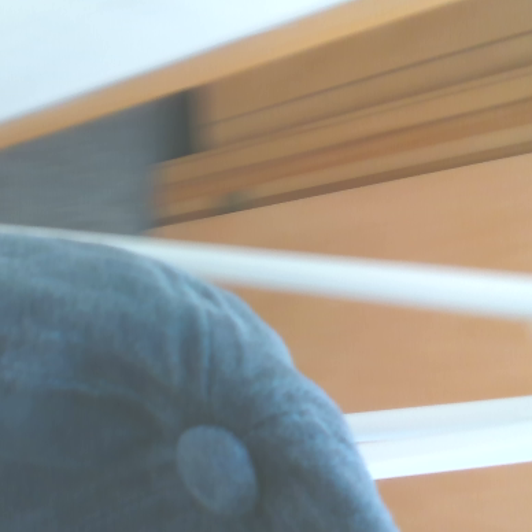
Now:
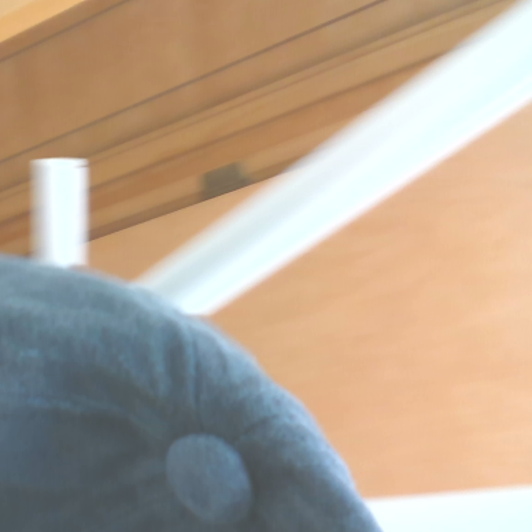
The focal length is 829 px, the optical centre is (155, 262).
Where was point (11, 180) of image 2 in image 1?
[358, 103]
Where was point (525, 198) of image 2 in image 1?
out of view
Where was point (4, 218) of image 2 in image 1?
[343, 140]
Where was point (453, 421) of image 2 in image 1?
out of view
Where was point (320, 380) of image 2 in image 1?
out of view
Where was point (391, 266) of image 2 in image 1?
out of view
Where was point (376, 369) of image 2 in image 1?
out of view
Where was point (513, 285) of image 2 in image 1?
out of view
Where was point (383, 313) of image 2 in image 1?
out of view
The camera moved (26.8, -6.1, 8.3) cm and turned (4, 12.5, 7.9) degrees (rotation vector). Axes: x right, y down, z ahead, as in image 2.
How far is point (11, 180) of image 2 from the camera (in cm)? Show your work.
Same point in image 1: (358, 103)
Lens distortion: small
Without the rotation = (358, 103) rotated by (-4, -12.5, -7.9) degrees = (154, 153)
Parallax in x = 154 - 11 = 143 px
Pixels from centre = 154 - 155 = -1 px
Depth = (focal length * move right - pixels from centre * move ahead) / parallax = (829 * 26.8 - (-1) * 8.3) / 143 = (22217.2 - (-8.3)) / 143 = 22225.5 / 143 = 155.4 cm
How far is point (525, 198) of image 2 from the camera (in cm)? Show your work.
Same point in image 1: out of view, so can't triangulate
Estimated depth ≈ 103.0 cm
